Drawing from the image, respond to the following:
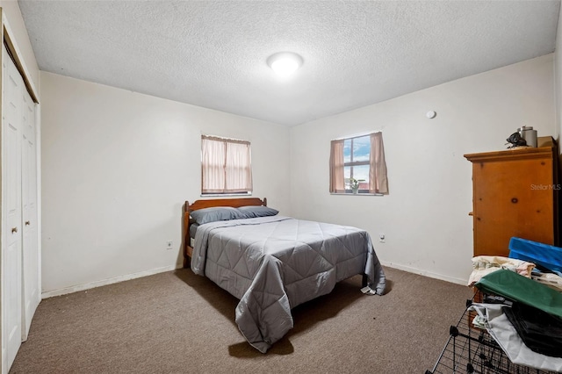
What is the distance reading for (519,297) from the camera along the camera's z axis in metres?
1.02

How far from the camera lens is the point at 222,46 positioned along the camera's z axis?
7.22 feet

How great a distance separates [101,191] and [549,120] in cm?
498

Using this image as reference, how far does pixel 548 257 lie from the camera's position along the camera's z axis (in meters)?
1.58

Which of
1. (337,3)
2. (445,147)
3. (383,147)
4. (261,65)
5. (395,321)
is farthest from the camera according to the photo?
(383,147)

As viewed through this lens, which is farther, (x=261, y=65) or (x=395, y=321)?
(x=261, y=65)

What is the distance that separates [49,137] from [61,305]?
1.81m

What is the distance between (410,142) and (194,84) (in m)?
3.00

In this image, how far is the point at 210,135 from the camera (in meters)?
3.97

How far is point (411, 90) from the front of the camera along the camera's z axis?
10.7ft

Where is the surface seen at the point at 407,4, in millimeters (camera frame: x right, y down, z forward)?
(910, -1307, 1718)

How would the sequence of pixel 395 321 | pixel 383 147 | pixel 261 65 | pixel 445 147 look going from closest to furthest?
pixel 395 321 → pixel 261 65 → pixel 445 147 → pixel 383 147

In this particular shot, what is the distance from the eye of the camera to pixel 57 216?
8.88 feet

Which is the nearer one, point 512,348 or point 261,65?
point 512,348

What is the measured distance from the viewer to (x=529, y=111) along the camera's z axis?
8.12ft

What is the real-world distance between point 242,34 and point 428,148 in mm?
2682

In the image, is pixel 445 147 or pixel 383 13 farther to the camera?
pixel 445 147

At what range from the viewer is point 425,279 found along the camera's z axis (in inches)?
120

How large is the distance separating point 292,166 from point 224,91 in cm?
226

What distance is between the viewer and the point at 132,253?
10.5 ft

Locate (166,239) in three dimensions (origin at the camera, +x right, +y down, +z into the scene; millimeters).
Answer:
(-1666, 760, 3482)

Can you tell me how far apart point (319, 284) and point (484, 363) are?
1278 mm

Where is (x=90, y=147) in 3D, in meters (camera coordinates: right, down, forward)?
(-2.32, -0.48, 2.93)
